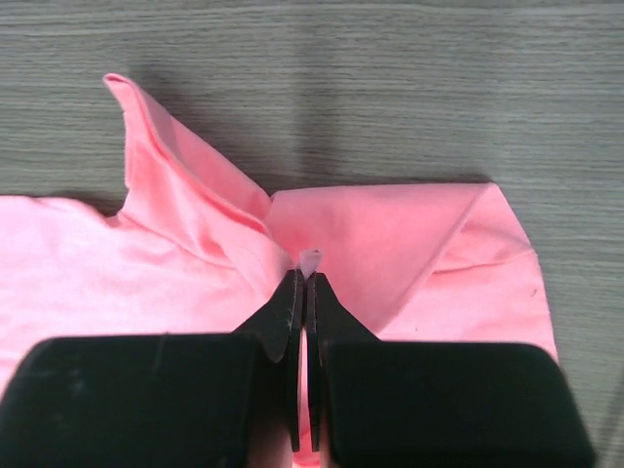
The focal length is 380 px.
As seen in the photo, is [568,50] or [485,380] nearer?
[485,380]

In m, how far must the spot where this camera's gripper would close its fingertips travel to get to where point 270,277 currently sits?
0.036

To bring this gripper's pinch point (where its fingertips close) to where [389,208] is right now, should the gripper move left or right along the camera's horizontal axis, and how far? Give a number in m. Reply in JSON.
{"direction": "right", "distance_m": 0.039}

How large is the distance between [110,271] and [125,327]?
3.8cm

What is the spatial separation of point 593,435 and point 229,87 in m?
0.273

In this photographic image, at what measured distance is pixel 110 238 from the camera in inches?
8.34

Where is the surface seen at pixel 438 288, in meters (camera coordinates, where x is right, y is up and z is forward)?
(0.063, -0.027, 0.192)

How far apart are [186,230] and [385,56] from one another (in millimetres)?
127

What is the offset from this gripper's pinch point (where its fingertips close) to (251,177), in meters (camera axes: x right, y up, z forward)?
(-0.028, 0.046, 0.042)

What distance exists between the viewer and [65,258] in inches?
8.74

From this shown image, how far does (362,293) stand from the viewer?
0.190m

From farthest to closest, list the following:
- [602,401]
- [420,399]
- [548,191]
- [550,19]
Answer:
[602,401] > [548,191] > [550,19] > [420,399]

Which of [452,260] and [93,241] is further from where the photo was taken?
[93,241]

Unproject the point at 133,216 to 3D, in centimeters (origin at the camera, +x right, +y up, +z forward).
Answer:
(-9.4, 0.9, 19.8)

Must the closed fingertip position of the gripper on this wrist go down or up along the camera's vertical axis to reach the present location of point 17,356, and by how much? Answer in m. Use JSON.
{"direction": "down", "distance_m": 0.066}

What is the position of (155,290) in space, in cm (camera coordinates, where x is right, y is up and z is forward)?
(-9.1, -3.3, 22.0)

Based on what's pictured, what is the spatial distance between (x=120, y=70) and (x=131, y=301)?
0.419ft

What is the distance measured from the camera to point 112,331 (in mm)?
237

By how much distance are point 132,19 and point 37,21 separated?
0.158 ft

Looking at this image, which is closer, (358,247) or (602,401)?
(358,247)

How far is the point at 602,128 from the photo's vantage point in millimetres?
162

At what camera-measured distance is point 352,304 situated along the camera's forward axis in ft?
0.623

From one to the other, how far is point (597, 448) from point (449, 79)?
0.735 feet

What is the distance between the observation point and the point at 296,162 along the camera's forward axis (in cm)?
18.5

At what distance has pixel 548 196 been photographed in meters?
0.174

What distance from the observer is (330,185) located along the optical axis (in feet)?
0.613

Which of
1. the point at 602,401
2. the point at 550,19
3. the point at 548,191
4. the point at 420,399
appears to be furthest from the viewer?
the point at 602,401
